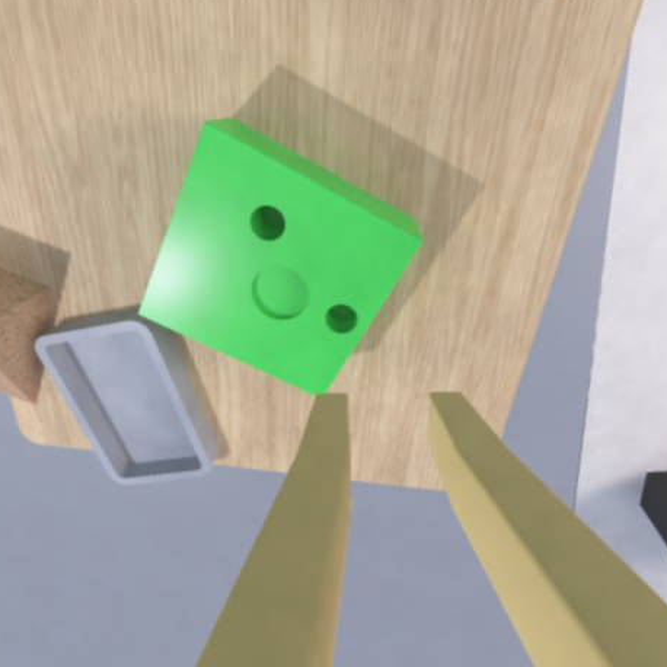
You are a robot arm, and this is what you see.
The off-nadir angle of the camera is 29 degrees.
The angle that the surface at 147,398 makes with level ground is 0 degrees.
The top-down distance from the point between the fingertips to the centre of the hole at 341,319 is 5.7 centimeters.
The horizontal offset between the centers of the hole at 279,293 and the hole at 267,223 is 4.2 centimeters.
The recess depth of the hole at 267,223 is 2.5 centimeters.
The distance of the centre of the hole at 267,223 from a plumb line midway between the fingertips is 6.0 centimeters.
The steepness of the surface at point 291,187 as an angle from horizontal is 0 degrees.
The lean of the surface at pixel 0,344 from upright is 0 degrees.
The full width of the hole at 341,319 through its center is 2.0 centimeters.
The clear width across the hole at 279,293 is 3.4 centimeters.
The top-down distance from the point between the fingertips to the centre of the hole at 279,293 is 6.7 centimeters.
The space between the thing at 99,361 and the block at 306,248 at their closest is 2.8 centimeters.
